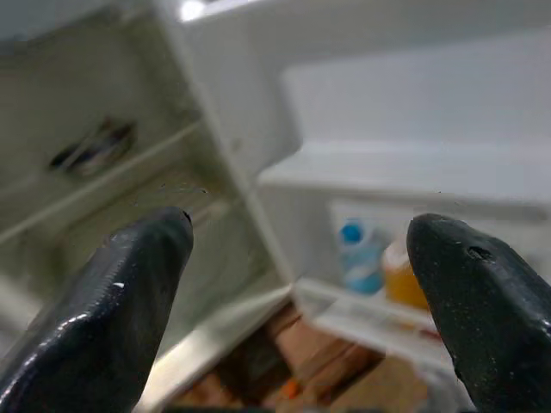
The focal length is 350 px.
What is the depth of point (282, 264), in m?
0.55
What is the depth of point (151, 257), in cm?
7.4
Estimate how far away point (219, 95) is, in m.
0.42
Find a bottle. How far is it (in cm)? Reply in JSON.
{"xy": [360, 249], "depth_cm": 49.2}
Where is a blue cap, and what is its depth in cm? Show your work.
Pixel: (350, 232)
Opposite edges: (340, 233), (362, 233)
Size in the image = 362 - 340 = 22 px
Real size ≈ 3.1 cm
Distance = focal length * real size / size in the image = 350 * 3.1 / 22 = 49.3 cm
